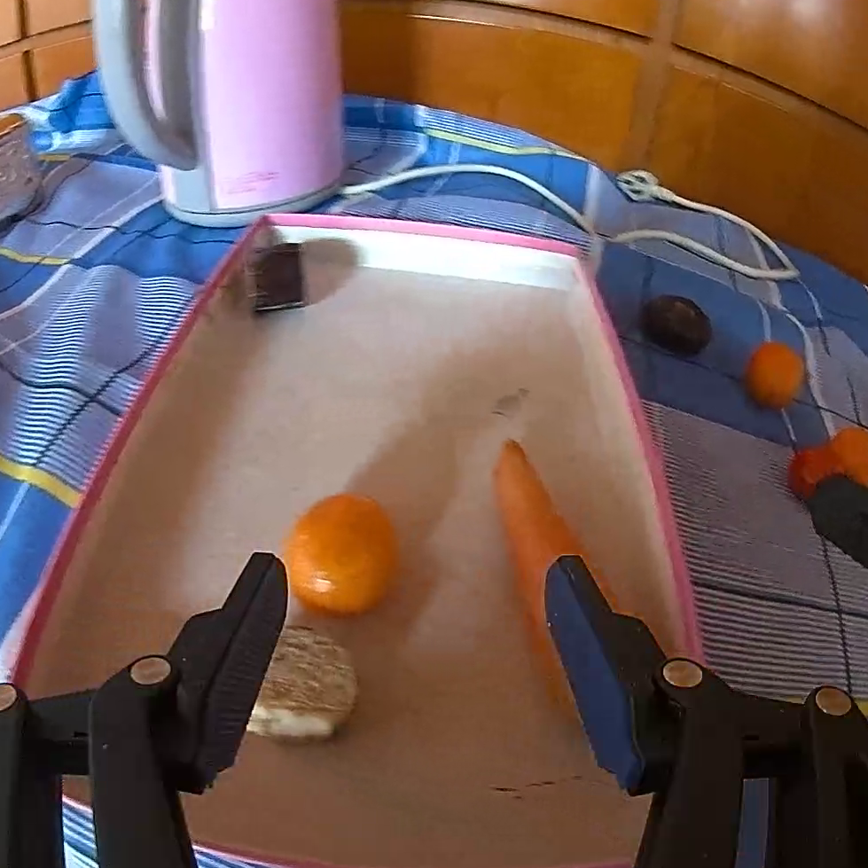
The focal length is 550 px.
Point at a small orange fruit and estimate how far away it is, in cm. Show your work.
Position in the image: (341, 548)
Opposite edges: (285, 542), (395, 564)
Size in the image = √((395 - 285)² + (564 - 542)²) = 112 px
Real size ≈ 3.3 cm
Distance from the camera = focal length · real size / size in the image = 550 · 3.3 / 112 = 16.2 cm
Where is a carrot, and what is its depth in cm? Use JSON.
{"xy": [539, 536], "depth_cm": 16.5}
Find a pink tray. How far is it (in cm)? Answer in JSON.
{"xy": [435, 344], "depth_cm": 26.4}
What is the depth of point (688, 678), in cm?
7.1
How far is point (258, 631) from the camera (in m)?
0.092
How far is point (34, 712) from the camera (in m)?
0.062
